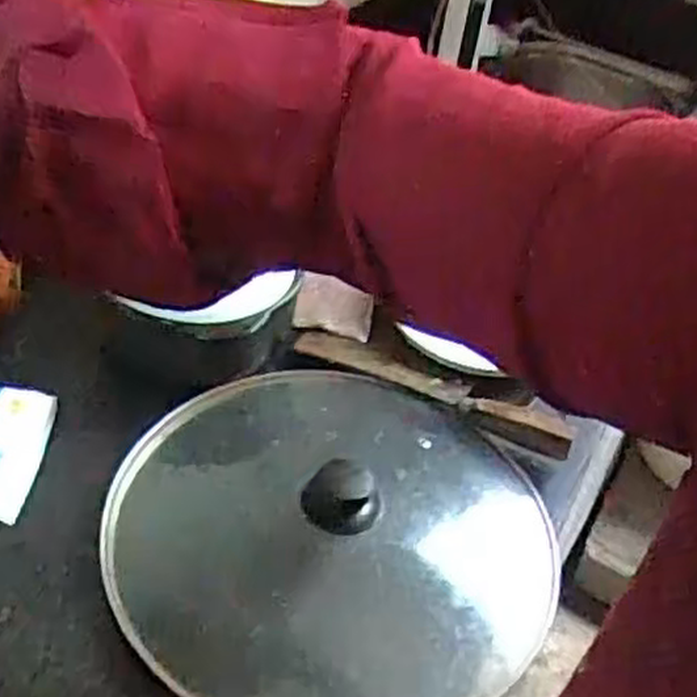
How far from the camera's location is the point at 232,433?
75.1cm

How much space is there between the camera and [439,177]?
1.034ft

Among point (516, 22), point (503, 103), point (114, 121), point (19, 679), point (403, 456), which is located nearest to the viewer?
point (114, 121)

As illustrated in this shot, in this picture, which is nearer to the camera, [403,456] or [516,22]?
[403,456]

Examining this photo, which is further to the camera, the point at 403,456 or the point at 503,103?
the point at 403,456

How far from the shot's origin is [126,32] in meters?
0.28

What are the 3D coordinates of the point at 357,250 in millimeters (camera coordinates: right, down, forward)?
(3, -36, 331)

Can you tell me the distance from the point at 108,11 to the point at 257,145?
62mm

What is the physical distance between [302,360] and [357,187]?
526 millimetres

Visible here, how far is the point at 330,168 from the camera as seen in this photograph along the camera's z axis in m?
0.32

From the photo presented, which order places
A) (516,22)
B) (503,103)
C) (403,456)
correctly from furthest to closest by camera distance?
1. (516,22)
2. (403,456)
3. (503,103)

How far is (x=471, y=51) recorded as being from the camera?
131.2cm

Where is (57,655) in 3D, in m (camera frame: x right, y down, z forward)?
(-0.191, 0.202, 0.610)

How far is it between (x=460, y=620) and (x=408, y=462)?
0.14 meters

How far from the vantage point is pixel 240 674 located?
2.041ft

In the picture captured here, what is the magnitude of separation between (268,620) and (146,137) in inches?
17.54

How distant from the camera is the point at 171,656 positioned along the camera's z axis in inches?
24.45

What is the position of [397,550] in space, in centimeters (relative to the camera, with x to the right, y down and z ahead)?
(3.5, 14.6, 66.4)

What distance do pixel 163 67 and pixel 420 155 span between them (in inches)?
3.54

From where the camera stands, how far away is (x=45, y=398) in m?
0.74

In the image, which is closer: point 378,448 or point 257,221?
point 257,221

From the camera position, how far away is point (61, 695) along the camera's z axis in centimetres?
59.1

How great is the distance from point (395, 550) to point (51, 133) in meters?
0.47
